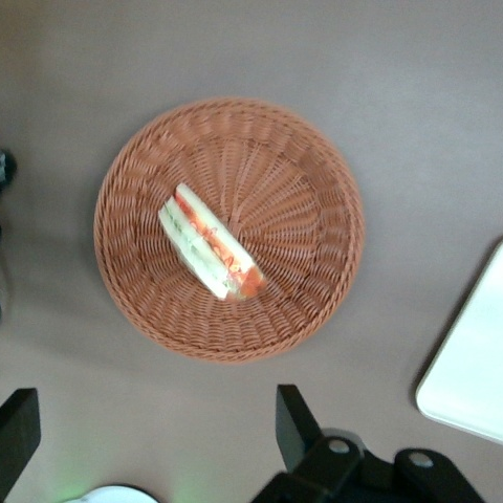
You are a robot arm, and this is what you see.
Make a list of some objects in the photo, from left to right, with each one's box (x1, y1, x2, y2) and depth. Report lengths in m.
1. brown wicker basket: [94, 99, 364, 363]; 0.465 m
2. wrapped sandwich: [158, 183, 266, 300]; 0.413 m

